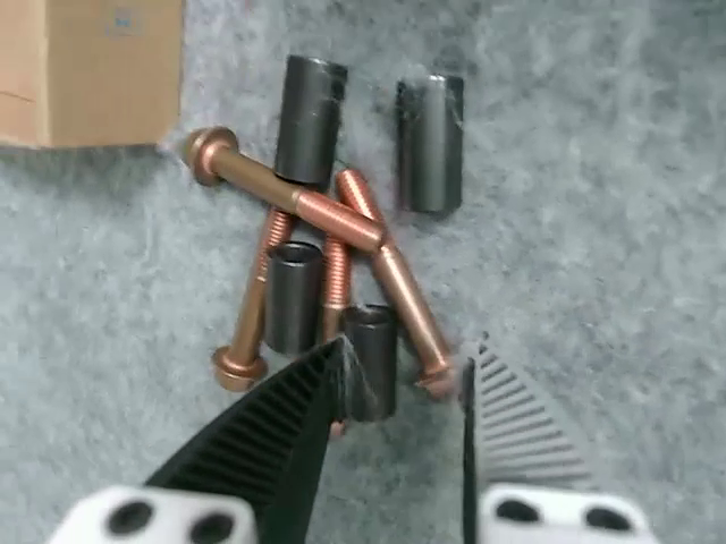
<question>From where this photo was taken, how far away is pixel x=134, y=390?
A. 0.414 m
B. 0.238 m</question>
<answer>B.</answer>
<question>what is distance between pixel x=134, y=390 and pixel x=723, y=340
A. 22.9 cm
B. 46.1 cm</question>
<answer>A.</answer>
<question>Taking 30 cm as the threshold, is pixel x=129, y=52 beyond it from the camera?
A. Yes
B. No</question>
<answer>B.</answer>
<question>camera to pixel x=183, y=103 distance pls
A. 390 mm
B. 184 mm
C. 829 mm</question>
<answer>B.</answer>
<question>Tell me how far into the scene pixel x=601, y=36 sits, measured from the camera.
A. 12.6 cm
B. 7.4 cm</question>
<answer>A.</answer>
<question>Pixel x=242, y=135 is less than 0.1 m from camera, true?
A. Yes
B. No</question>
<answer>B.</answer>
